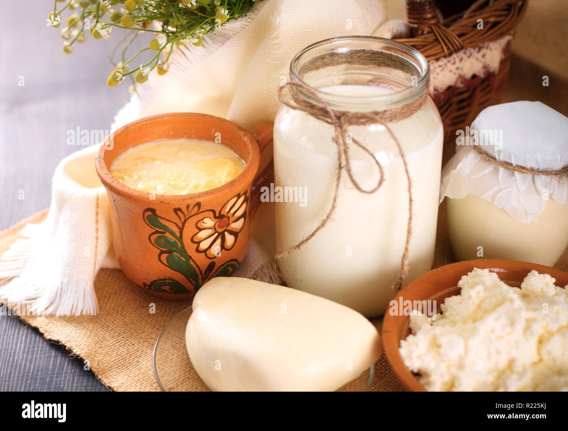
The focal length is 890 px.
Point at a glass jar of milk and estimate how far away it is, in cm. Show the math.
Position in the image: (358, 216)
Opposite edges: (351, 307), (367, 36)
Apparent size = √((367 − 351)² + (307 − 36)²) = 271 px
Physical size ≈ 16.7 cm
Distance from the camera = focal length × physical size ÷ apparent size = 890 × 16.7 ÷ 271 = 54.8 cm
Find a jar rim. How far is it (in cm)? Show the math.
Position in the image: (374, 46)
Opposite edges: (291, 63), (428, 75)
Apparent size = √((428 − 291)² + (75 − 63)²) = 138 px
Physical size ≈ 8.3 cm
Distance from the camera = focal length × physical size ÷ apparent size = 890 × 8.3 ÷ 138 = 53.5 cm
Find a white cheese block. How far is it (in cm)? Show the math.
Position in the image: (275, 338)
Opposite edges: (187, 328), (379, 352)
Apparent size = √((379 − 187)² + (352 − 328)²) = 193 px
Physical size ≈ 11.0 cm
Distance from the camera = focal length × physical size ÷ apparent size = 890 × 11.0 ÷ 193 = 50.7 cm
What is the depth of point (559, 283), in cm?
53.1
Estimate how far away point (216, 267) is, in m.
0.580
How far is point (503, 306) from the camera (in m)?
0.495
